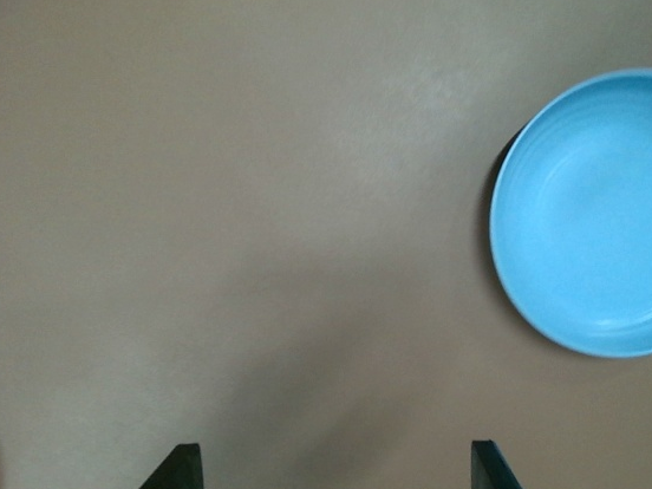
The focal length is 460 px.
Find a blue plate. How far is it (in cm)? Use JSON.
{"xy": [618, 200], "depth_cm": 33.4}
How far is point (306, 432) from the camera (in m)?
0.35
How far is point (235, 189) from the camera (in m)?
0.33
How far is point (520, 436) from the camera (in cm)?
36.0
